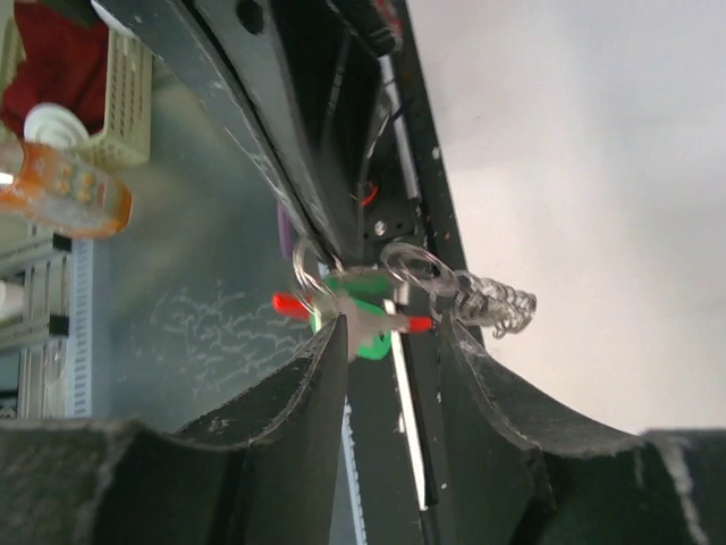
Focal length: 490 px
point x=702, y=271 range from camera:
0.43m
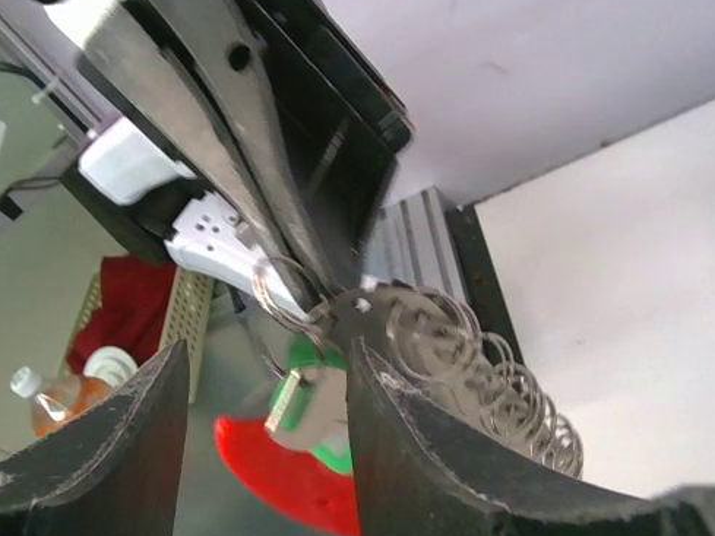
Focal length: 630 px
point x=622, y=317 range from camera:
0.59m
